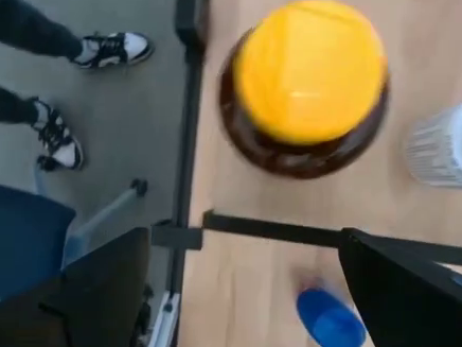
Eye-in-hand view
| true width of the yellow cap (cm) | 4.5 |
| the yellow cap camera distance (cm) | 10.4 |
